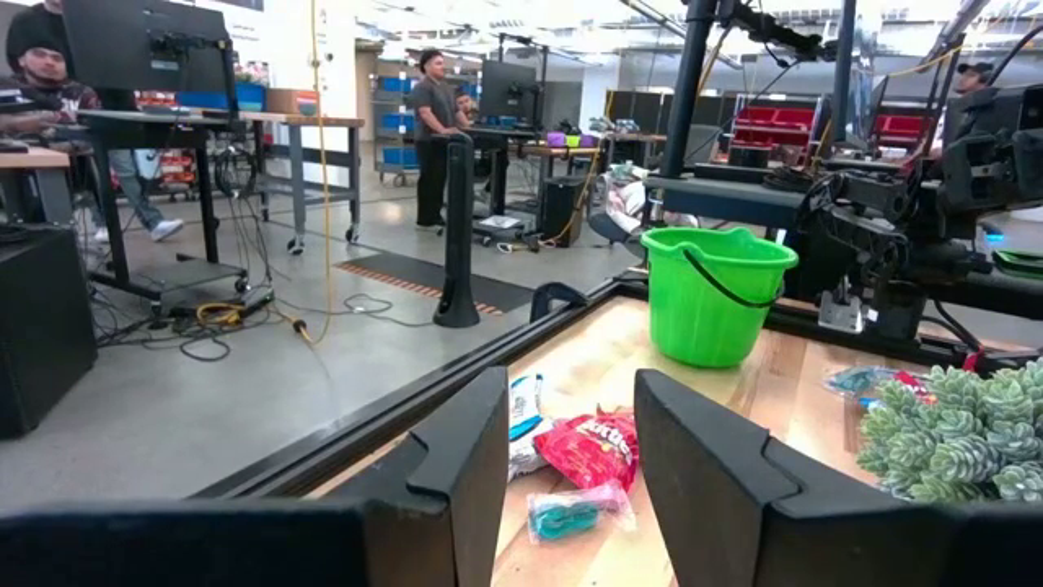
### With the gripper at the image centre, which of its sides is less likely to bump the bucket near column 714, row 268, right or left?
left

### Measured horizontally, which side edge of the photo is a longer distance from the bucket near column 714, row 268: left or right?
left

